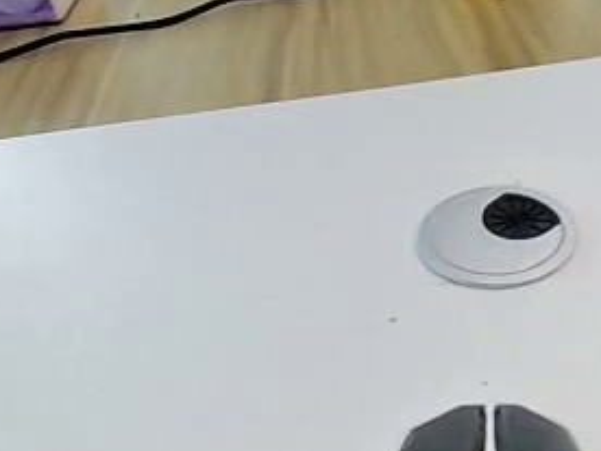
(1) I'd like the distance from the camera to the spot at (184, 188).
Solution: 0.305 m
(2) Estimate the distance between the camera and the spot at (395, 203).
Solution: 0.269 m
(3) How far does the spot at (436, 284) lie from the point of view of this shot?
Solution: 0.226 m
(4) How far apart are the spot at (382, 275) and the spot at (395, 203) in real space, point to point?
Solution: 0.043 m
